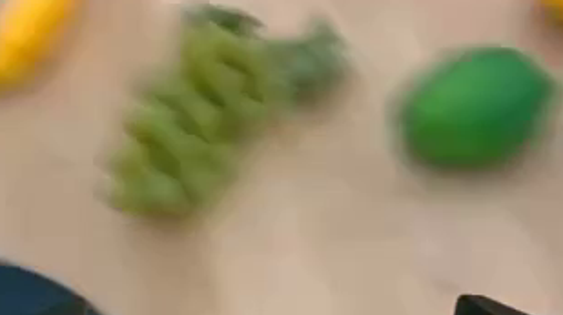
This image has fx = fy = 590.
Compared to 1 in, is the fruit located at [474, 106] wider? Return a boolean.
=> True
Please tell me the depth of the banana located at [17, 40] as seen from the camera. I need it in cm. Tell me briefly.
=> The range from the camera to the banana located at [17, 40] is 38.5 cm.
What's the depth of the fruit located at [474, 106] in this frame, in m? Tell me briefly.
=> Relative to the camera, the fruit located at [474, 106] sits at a depth of 0.254 m.
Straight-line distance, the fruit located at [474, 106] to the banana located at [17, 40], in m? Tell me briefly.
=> Straight-line distance, the fruit located at [474, 106] to the banana located at [17, 40]: 0.283 m.
